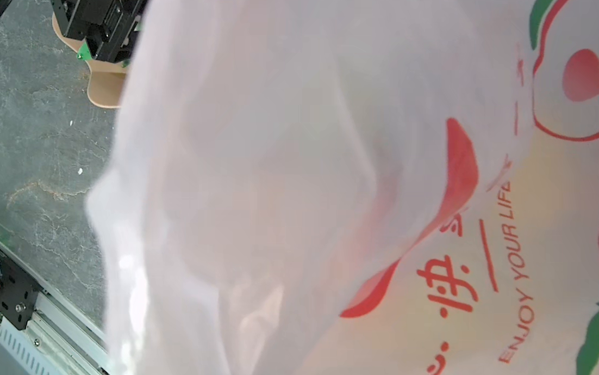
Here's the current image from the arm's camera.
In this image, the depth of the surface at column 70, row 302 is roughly 428 millimetres.
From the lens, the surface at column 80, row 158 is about 421 millimetres away.
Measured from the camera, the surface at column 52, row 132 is 436 millimetres away.
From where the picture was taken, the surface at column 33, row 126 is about 447 millimetres away.
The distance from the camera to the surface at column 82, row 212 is 420 millimetres.
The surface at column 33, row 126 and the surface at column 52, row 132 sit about 39 millimetres from each other.
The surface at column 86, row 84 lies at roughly 417 millimetres from the camera.
